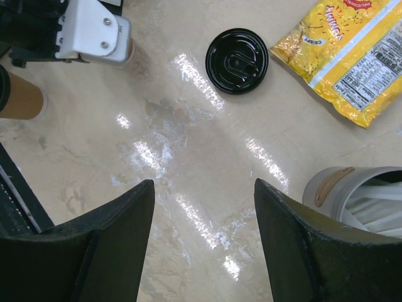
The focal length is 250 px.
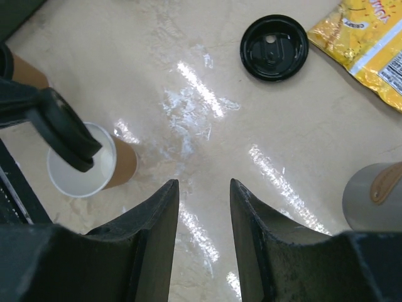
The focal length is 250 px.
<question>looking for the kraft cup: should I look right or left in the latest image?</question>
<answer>left</answer>
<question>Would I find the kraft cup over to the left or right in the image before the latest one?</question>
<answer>right</answer>
